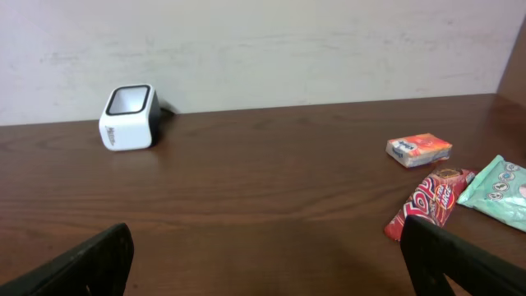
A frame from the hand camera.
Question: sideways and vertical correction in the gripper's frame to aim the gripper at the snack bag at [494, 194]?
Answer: Right: 10.5 inches / down: 4.1 inches

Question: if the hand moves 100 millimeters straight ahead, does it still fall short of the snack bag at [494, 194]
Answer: Yes

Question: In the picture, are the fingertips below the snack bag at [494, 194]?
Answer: Yes

